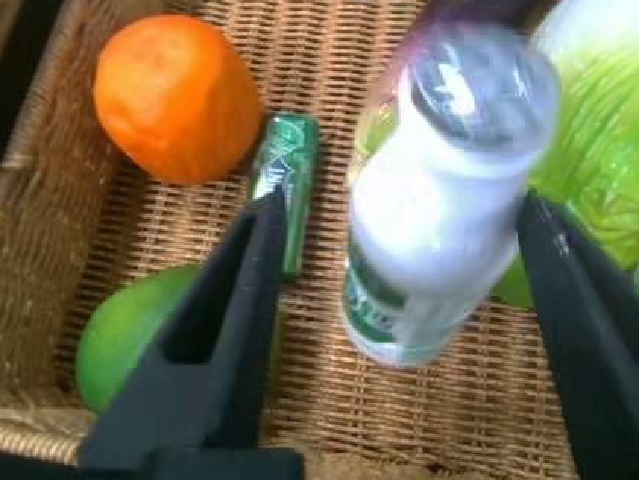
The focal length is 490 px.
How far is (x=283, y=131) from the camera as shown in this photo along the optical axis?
0.825 feet

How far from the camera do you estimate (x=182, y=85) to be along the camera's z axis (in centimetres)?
20.7

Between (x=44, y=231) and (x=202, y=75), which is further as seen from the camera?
(x=44, y=231)

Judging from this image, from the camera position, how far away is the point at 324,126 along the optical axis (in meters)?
0.27

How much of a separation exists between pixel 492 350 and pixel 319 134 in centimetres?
14.0

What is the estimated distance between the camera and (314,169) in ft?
0.86

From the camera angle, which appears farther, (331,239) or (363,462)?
(331,239)

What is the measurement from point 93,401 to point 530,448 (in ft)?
0.61

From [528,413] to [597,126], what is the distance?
13.2 centimetres

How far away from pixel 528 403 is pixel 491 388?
1.9 centimetres

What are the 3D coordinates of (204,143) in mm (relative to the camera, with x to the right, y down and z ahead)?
(-50, -42, 221)

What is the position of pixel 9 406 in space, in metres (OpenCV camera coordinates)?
(-0.122, 0.065, 0.205)

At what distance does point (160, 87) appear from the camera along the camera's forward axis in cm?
20.6

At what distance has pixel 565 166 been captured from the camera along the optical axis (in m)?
0.18

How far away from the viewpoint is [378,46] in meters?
0.28

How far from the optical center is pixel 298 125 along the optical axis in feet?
0.83

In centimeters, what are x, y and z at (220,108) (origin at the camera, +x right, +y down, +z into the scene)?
(-4.2, -5.7, 21.7)

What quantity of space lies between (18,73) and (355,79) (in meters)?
0.20

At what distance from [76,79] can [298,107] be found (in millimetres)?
107

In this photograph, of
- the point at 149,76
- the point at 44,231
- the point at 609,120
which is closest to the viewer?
the point at 609,120

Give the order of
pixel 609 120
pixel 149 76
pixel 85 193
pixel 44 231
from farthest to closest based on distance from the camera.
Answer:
pixel 85 193, pixel 44 231, pixel 149 76, pixel 609 120

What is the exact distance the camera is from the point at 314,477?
19.0 cm

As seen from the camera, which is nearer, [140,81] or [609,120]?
[609,120]
